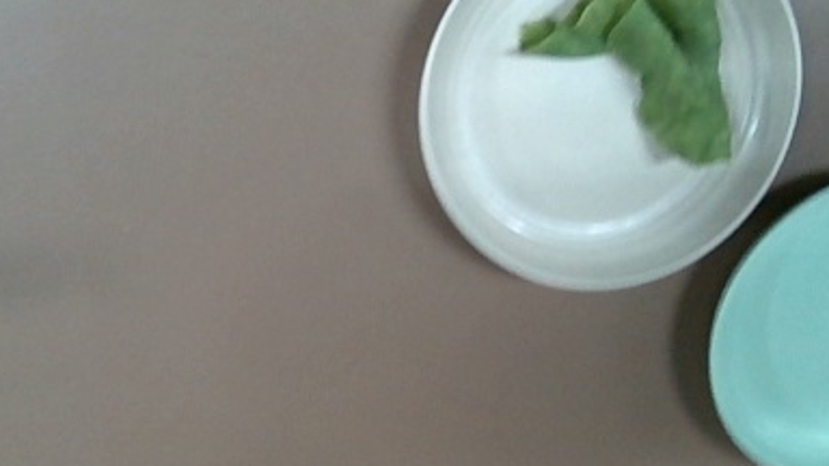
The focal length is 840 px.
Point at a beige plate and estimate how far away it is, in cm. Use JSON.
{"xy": [542, 154], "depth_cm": 44.9}
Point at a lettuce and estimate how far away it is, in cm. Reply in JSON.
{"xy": [661, 46], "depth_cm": 41.0}
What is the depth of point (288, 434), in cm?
48.9
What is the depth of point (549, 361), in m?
0.491
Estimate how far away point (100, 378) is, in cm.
46.9
